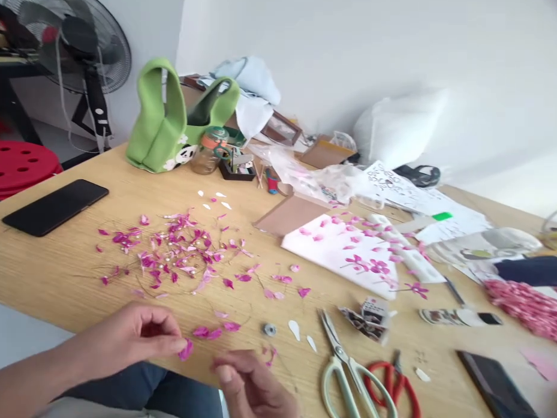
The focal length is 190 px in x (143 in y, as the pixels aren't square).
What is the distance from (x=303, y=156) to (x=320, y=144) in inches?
3.21

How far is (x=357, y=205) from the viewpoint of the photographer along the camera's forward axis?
0.803 m

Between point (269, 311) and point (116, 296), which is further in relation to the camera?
point (269, 311)

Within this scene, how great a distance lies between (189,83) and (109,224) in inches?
22.93

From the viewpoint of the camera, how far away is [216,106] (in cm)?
41.1

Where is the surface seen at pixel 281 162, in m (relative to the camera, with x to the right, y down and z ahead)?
(0.004, -0.195, 0.641)

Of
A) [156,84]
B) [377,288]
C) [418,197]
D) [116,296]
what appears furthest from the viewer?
[418,197]

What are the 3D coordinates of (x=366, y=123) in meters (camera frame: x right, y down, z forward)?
(0.355, -0.497, 1.026)

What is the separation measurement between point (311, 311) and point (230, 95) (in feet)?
1.960

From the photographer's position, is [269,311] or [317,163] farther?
[317,163]

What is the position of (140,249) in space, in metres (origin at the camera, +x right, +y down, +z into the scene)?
(-0.236, 0.100, 0.275)

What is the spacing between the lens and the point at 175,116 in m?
0.329

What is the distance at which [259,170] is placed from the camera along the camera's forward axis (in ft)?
2.205

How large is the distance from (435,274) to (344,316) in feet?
1.154

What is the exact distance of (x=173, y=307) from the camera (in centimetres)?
25.5

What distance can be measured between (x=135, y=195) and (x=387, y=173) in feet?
3.316

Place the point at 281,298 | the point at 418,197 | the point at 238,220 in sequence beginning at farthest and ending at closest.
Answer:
1. the point at 418,197
2. the point at 238,220
3. the point at 281,298

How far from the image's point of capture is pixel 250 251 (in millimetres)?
408

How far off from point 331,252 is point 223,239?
24.8cm

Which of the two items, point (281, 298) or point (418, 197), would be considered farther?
point (418, 197)

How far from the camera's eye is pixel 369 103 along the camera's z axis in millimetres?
1058

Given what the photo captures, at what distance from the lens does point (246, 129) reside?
0.591 m

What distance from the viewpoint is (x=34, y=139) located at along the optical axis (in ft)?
1.937
